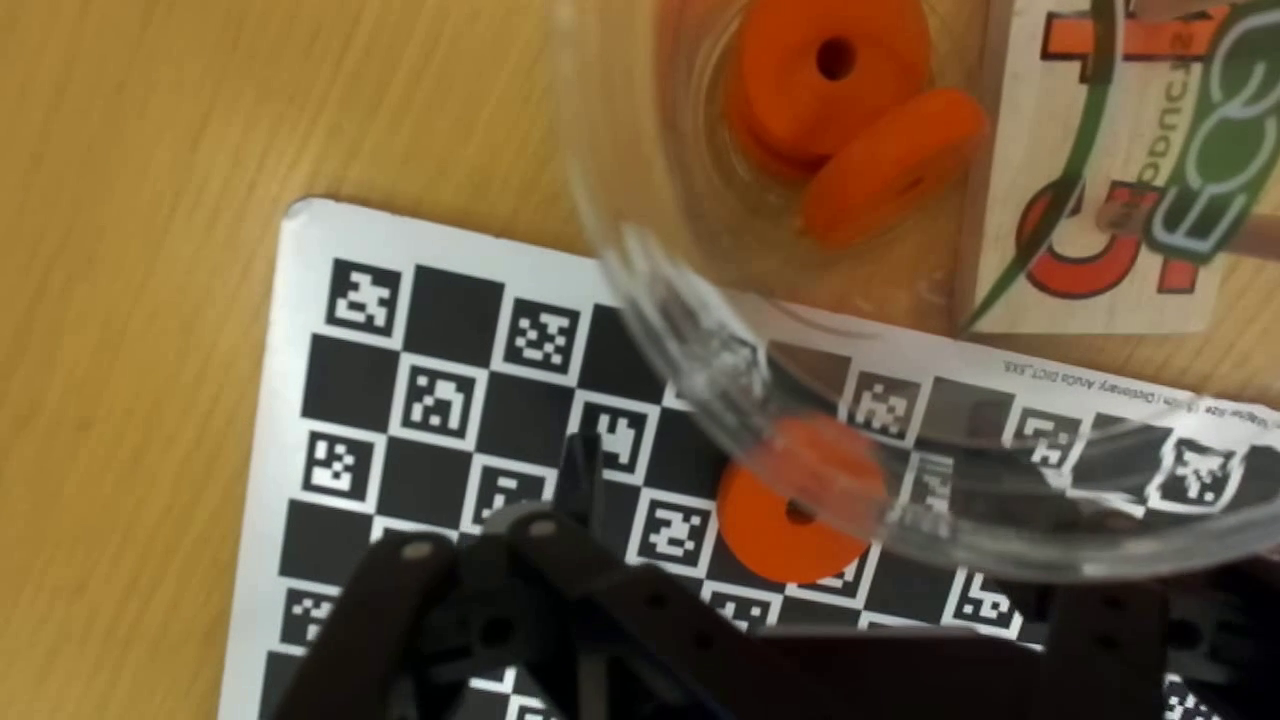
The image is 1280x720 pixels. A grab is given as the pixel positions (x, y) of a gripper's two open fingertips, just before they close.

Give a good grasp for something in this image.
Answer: [[651, 504], [981, 462]]

